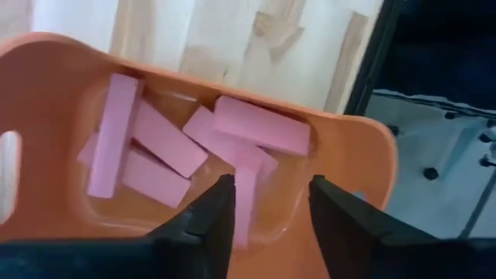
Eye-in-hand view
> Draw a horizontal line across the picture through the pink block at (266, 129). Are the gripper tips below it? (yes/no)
Yes.
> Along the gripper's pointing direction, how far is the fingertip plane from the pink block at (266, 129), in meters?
Close to 0.072 meters.
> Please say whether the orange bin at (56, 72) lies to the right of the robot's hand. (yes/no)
no
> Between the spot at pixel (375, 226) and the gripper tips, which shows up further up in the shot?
In the shot, the gripper tips appear further up.
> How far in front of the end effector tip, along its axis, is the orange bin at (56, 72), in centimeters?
Still 3.2 centimeters.
